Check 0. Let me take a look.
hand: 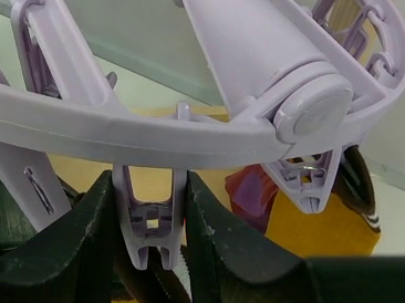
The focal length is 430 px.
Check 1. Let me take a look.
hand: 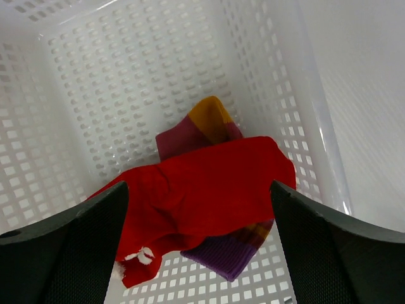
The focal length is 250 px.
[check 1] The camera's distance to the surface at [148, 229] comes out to 0.228 m.
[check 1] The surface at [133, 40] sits 0.249 m from the camera.
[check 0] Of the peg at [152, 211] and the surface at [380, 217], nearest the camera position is the peg at [152, 211].
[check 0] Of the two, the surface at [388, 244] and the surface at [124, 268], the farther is the surface at [388, 244].
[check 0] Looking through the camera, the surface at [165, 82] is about 0.700 m away.
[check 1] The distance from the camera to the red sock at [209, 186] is 0.205 m.
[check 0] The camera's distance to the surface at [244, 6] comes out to 0.128 m.
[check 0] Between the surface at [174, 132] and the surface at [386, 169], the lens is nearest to the surface at [174, 132].
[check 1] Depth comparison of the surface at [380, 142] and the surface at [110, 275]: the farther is the surface at [380, 142].
